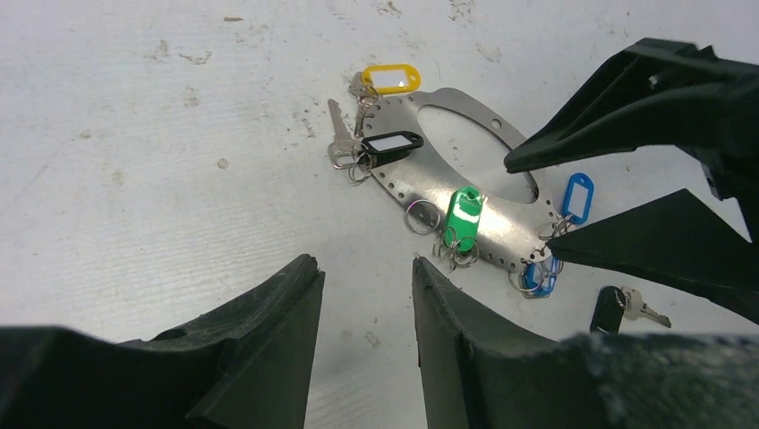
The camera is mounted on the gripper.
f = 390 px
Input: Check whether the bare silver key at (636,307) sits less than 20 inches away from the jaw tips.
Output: yes
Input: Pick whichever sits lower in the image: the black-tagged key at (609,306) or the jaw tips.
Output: the black-tagged key at (609,306)
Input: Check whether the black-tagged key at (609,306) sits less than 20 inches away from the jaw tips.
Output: yes
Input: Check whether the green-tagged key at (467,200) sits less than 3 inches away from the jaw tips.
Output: no
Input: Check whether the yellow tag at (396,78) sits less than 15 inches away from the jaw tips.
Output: yes
